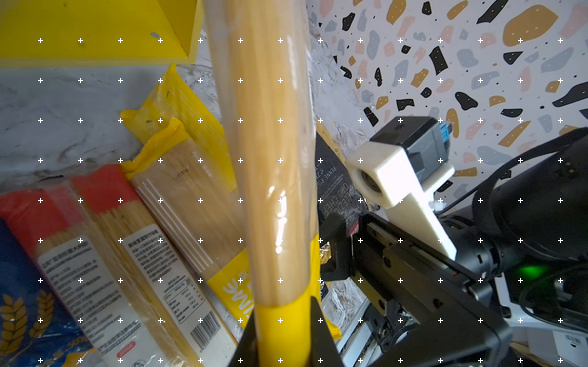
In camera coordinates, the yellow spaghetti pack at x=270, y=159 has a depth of 5 centimeters.
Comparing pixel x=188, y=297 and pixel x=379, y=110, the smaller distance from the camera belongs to pixel x=188, y=297.
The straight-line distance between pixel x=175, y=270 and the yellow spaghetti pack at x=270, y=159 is 21 centimeters.
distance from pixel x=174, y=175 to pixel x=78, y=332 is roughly 14 centimeters
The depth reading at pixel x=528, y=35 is 38 centimeters.
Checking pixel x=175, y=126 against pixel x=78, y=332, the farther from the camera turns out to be pixel x=175, y=126.
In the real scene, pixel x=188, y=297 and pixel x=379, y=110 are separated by 62 centimeters, point to point.
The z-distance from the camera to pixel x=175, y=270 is 21 centimeters.
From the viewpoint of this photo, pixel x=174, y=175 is 22 centimeters away.
